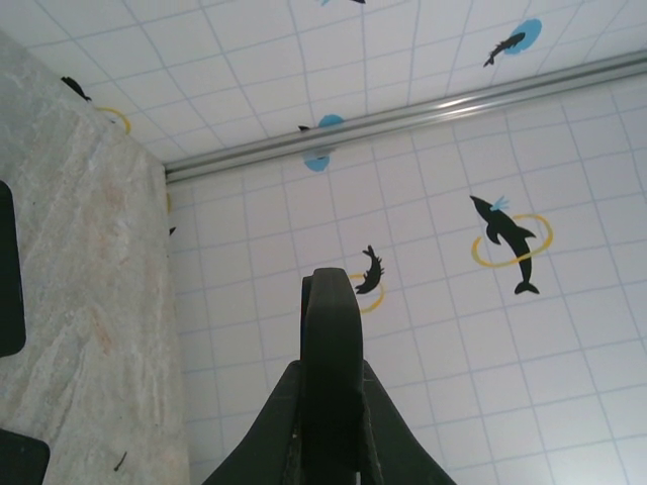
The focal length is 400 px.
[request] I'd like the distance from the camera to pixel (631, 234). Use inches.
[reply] 25.1
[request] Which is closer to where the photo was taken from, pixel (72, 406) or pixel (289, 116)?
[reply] pixel (72, 406)
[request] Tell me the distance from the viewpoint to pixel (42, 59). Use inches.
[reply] 18.2
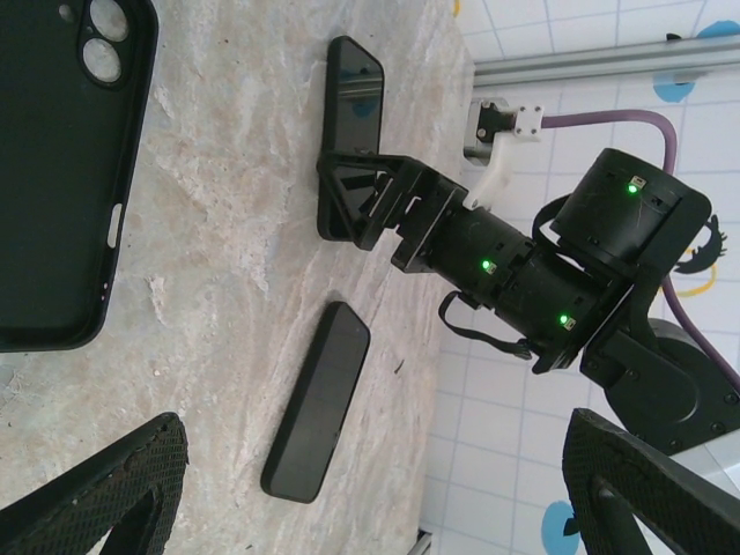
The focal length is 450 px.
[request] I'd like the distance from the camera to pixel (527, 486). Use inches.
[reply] 25.8
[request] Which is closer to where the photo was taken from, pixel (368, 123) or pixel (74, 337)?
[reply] pixel (74, 337)
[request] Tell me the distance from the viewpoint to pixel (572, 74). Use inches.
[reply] 25.8
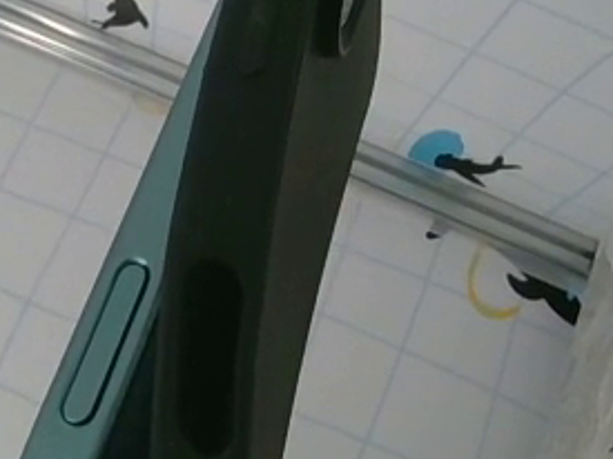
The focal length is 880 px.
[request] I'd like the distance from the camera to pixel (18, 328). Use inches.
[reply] 29.3
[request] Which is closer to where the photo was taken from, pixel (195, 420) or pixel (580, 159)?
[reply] pixel (195, 420)
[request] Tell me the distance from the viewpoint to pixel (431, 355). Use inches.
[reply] 32.4
